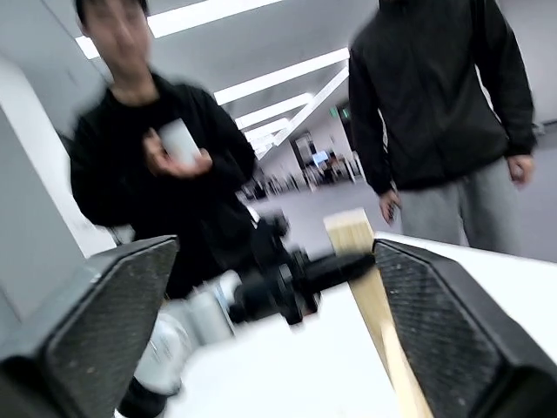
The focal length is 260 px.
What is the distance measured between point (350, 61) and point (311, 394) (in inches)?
41.42

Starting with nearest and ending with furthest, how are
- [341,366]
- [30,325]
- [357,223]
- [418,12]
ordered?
[30,325] → [357,223] → [341,366] → [418,12]

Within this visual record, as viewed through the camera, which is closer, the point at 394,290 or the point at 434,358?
the point at 434,358

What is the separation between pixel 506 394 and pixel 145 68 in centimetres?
96.7

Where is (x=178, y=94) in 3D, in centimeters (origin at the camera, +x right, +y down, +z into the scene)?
(-30.7, -40.9, 82.9)

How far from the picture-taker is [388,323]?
0.725 feet

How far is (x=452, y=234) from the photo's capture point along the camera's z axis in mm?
974

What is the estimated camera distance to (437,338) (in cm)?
6.5

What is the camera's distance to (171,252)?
9.3 centimetres

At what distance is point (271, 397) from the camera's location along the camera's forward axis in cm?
40.7

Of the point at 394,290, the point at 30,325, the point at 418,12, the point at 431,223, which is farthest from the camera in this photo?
the point at 431,223

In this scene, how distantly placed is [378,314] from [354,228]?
0.247ft

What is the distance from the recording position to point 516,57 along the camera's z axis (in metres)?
0.772

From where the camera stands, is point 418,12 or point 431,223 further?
point 431,223

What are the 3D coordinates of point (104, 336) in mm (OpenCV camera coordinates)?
(-40, 26, 62)

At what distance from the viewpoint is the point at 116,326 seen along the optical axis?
6.5 centimetres

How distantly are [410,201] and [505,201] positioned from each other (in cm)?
28.3

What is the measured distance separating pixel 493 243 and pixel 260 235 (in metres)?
1.028

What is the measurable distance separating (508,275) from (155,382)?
1.806 feet

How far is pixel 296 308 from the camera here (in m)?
0.224

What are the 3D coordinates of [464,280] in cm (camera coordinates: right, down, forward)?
(4.5, 1.3, 6.4)

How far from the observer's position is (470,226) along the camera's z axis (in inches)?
37.92

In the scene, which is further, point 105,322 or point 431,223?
point 431,223
